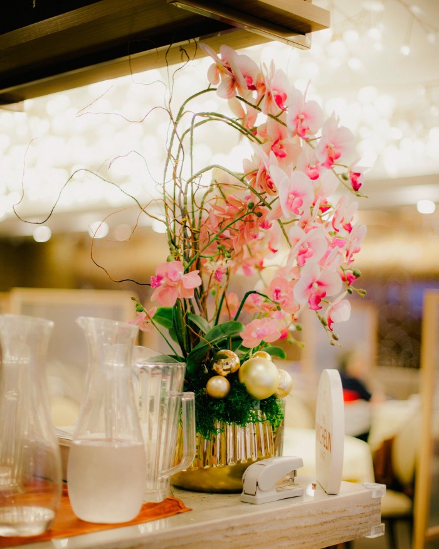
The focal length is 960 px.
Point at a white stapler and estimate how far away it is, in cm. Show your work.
Position in the image: (271, 480)
Edges: (241, 494), (303, 465)
Apparent span = √((303 - 241)² + (494 - 465)²) = 68 px
Physical span ≈ 9.9 cm
Depth = focal length · physical span / apparent span = 960 · 9.9 / 68 = 139.8 cm
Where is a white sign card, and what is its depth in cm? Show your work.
Position in the image: (329, 431)
Edges: (329, 370), (329, 493)
Apparent span = 493 - 370 = 123 px
Physical span ≈ 18.8 cm
Depth = focal length · physical span / apparent span = 960 · 18.8 / 123 = 146.7 cm
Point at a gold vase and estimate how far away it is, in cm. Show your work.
Position in the image: (228, 457)
Edges: (175, 485), (281, 428)
Apparent span = √((281 - 175)² + (485 - 428)²) = 120 px
Physical span ≈ 18.0 cm
Depth = focal length · physical span / apparent span = 960 · 18.0 / 120 = 144.0 cm
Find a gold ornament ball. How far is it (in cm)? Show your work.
Position in the image: (259, 377)
Edges: (246, 360), (272, 394)
Apparent span = √((272 - 246)² + (394 - 360)²) = 43 px
Physical span ≈ 6.4 cm
Depth = focal length · physical span / apparent span = 960 · 6.4 / 43 = 142.9 cm
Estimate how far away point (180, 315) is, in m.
1.50
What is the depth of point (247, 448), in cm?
145.4
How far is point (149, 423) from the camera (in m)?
1.33
